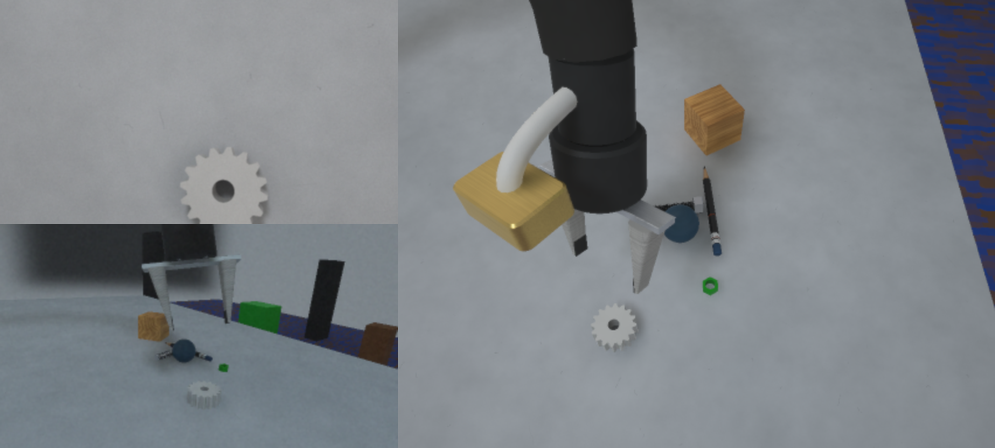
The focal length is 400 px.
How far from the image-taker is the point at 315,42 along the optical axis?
219 mm

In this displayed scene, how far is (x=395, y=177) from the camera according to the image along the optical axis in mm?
207

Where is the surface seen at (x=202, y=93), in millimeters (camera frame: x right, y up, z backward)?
(2, 11, -226)

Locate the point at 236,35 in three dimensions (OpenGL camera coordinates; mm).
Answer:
(21, 43, -226)

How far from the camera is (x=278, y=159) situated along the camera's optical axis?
0.217 m

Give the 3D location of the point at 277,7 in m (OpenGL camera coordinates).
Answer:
(0.044, 0.059, -0.224)

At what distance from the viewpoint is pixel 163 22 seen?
233mm

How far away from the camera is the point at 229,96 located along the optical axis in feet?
0.734

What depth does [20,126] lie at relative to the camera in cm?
24.0

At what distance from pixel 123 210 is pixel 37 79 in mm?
93

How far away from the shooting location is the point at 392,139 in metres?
0.209

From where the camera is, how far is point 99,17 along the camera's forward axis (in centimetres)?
23.9

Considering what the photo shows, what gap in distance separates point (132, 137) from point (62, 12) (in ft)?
0.288

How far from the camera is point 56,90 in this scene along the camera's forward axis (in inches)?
9.41
